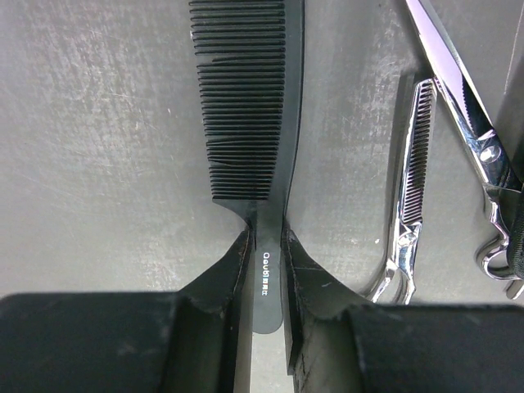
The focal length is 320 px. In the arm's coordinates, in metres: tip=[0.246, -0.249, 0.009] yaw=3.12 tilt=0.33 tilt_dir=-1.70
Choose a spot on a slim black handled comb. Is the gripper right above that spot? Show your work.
Slim black handled comb: at (248, 41)
Where the gripper would land: (268, 238)
Error right in the image ≈ -0.006 m
Error up in the image ≈ 0.083 m
Image right, in the arm's axes = (cos(yaw), sin(yaw)) = (cos(3.12), sin(3.12)) = (-1.000, 0.022)
Image up, in the arm's axes = (-sin(yaw), cos(yaw)) = (-0.022, -1.000)
Move = error right · image right + error up · image up = -0.006 · (-1.000, 0.022) + 0.083 · (-0.022, -1.000) = (0.004, -0.083) m
New position = tip + move = (0.246, -0.249) + (0.004, -0.083) = (0.250, -0.332) m
Length of the move = √(0.004² + (-0.083)²) = 0.083 m
Lined up (within 0.02 m)? 0.083 ≥ 0.02, so no
